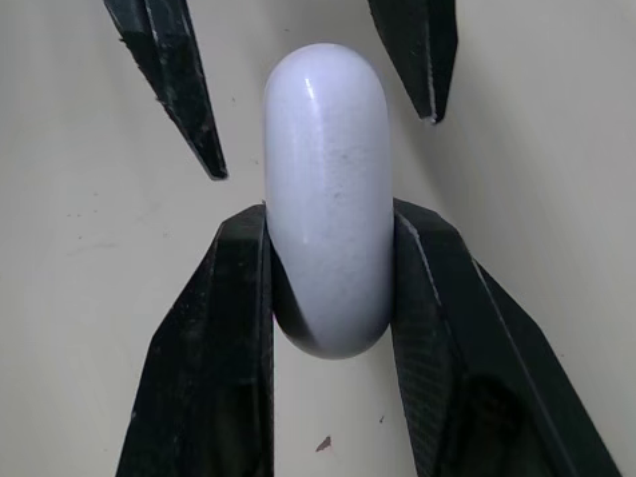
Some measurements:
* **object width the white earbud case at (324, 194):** 0.8 in
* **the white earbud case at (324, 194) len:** 1.9 in
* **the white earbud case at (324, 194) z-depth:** 3.0 in
